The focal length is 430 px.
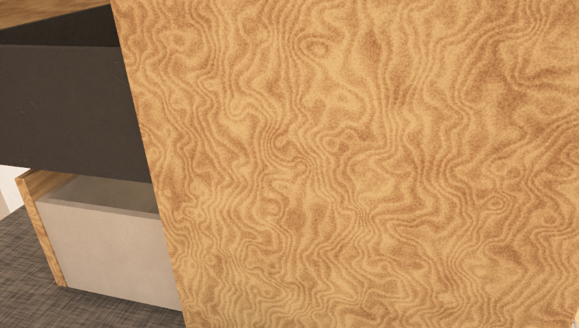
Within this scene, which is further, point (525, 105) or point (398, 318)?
point (398, 318)

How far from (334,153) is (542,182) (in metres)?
0.12

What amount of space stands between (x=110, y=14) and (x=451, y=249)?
0.49 m

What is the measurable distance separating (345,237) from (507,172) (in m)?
0.11

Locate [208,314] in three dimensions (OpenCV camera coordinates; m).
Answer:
(-0.074, 0.137, 0.389)

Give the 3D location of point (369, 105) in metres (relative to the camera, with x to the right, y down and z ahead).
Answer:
(0.047, -0.034, 0.253)

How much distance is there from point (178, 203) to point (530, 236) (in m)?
0.25

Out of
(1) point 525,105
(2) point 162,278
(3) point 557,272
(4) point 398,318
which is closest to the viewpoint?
(1) point 525,105

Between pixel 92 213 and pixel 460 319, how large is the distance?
0.32 meters

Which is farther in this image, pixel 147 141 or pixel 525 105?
pixel 147 141

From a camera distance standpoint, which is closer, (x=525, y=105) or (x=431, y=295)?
(x=525, y=105)

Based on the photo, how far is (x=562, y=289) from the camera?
0.27 meters

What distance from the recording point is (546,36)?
21.0 centimetres

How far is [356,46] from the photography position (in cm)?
23.9

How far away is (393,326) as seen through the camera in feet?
1.08

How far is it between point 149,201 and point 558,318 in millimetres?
476

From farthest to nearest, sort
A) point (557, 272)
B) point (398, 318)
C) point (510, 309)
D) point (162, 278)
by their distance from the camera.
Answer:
point (162, 278)
point (398, 318)
point (510, 309)
point (557, 272)

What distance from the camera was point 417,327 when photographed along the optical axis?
0.32 m

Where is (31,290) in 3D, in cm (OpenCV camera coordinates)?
(-28.6, 14.1, 47.5)

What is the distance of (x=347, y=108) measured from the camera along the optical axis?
257 mm

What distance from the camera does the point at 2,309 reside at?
45.3 cm

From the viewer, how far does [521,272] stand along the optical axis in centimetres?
27.5

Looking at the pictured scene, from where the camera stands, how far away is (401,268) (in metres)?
0.30
